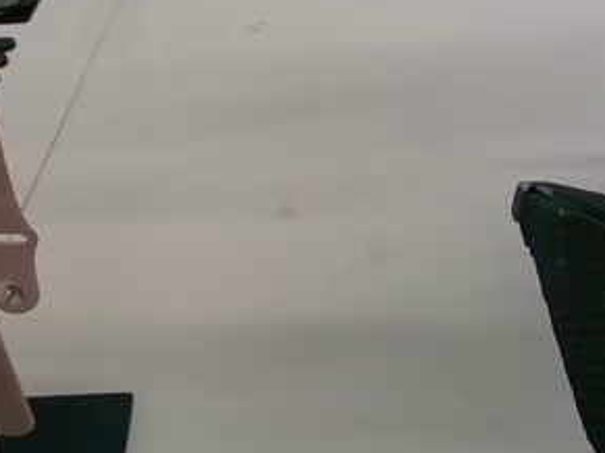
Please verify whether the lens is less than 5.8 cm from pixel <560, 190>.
no
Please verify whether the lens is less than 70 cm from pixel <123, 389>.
yes
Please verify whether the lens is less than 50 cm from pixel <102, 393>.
yes
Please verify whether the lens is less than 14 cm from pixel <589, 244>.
yes
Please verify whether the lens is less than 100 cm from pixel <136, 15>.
yes
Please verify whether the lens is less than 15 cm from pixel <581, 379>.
yes
